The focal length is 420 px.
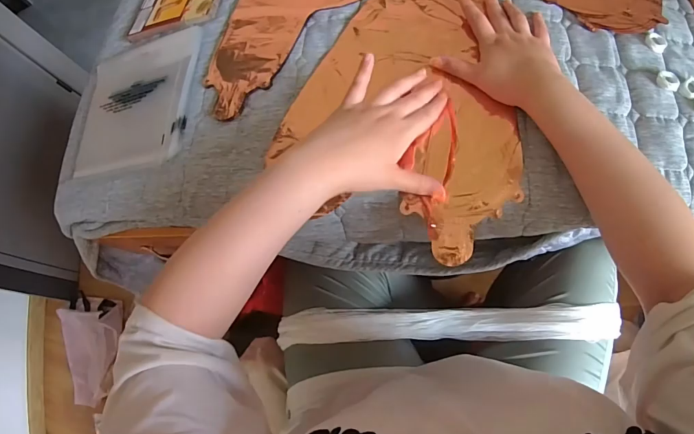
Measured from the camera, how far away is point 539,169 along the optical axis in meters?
0.391

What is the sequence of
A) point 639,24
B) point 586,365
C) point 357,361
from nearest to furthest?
point 639,24 < point 586,365 < point 357,361

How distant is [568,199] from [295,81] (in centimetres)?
33.5

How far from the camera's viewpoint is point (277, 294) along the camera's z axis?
68.0cm

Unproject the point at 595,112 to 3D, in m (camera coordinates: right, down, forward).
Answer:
(0.226, -0.100, 0.333)

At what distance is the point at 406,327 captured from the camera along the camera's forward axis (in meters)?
0.603

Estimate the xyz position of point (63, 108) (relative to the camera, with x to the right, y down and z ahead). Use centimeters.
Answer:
(-113.1, -43.7, 135.4)

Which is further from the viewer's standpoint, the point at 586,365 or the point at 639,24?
the point at 586,365

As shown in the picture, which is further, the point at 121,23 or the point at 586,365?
the point at 121,23

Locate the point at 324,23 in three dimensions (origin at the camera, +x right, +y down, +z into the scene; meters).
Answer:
(-0.033, -0.248, 0.501)

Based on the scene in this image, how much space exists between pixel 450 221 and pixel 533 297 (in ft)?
0.915

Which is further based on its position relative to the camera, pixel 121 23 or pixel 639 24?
pixel 121 23

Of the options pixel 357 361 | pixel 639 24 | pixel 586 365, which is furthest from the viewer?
pixel 357 361

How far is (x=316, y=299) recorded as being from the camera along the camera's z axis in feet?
2.210

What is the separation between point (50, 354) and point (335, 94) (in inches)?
63.11

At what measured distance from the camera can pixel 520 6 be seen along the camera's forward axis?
0.442 metres

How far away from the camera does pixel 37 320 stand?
135.0cm

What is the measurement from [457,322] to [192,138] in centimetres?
45.1

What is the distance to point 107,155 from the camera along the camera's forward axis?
0.515 metres

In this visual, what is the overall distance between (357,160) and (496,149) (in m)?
0.146

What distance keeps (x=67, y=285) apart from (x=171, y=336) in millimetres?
1378

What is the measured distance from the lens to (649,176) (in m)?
0.289

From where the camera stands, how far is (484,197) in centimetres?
39.9
